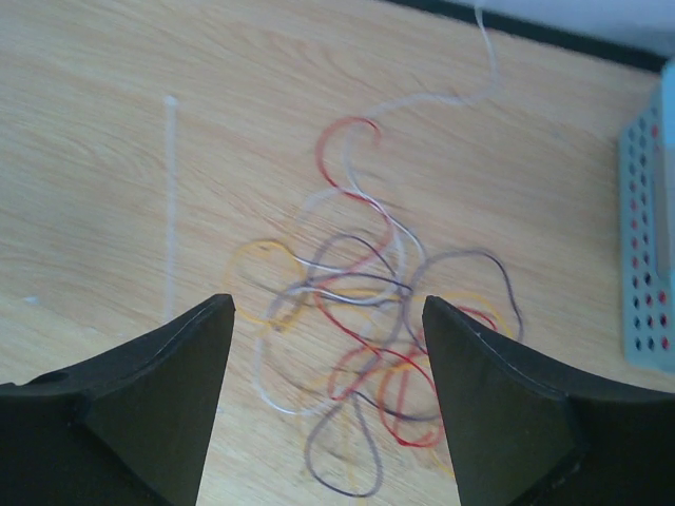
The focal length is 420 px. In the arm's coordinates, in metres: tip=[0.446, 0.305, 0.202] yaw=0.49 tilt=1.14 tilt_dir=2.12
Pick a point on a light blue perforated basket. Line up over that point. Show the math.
Light blue perforated basket: pixel (648, 139)
Spot straight below the gripper: (368, 338)
Offset right in the picture ≈ 0.209 m
Offset up in the picture ≈ 0.135 m
Picture right, in the arm's axes = (cos(yaw), sin(yaw)) = (cos(0.49), sin(0.49)) = (0.882, 0.471)
Picture up, in the arm's axes = (-sin(yaw), cos(yaw)) = (-0.471, 0.882)
Move = offset right × picture right + offset up × picture up = 0.209 × (0.882, 0.471) + 0.135 × (-0.471, 0.882) = (0.121, 0.218) m
Target = tip + move = (0.446, 0.305) + (0.121, 0.218) = (0.567, 0.523) m
Length of the move = √(0.121² + 0.218²) = 0.249 m
Lined up already (within 0.02 m)? 0.249 ≥ 0.02, so no
